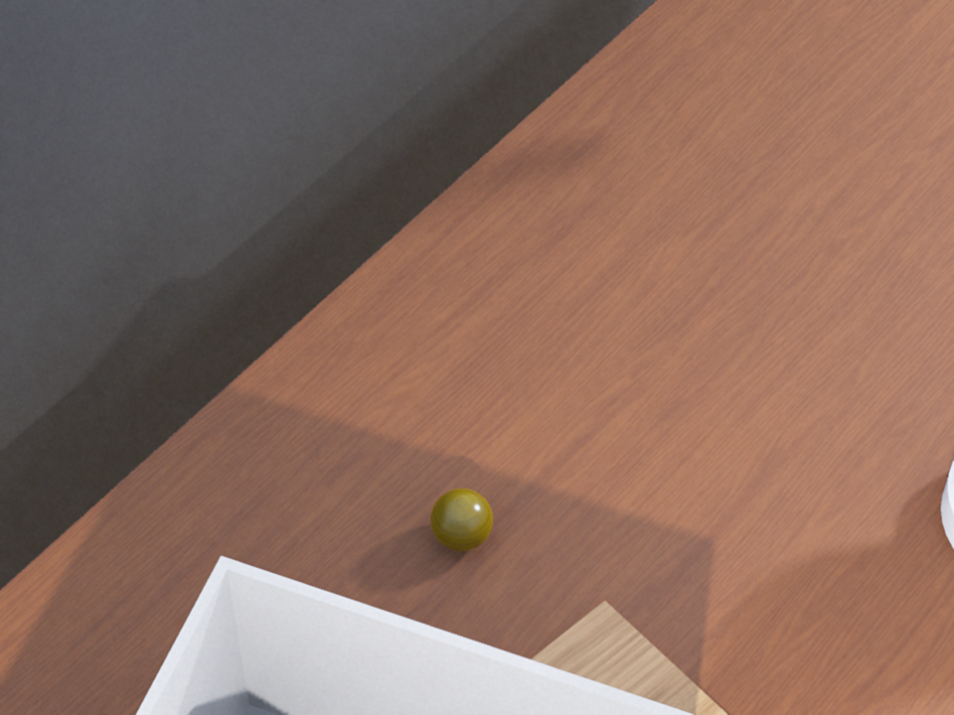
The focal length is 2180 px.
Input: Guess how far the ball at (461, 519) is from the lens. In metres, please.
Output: 1.47 m.
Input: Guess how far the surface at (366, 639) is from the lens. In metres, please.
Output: 1.29 m.
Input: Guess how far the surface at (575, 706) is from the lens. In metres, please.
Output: 1.26 m.
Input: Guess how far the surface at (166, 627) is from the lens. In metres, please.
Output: 1.47 m.
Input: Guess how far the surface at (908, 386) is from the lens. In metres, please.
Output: 1.59 m.
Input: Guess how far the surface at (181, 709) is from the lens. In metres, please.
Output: 1.29 m.
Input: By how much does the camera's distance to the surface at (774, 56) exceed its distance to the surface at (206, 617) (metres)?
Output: That's about 0.52 m.
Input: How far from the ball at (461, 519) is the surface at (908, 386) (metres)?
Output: I'd say 0.36 m.
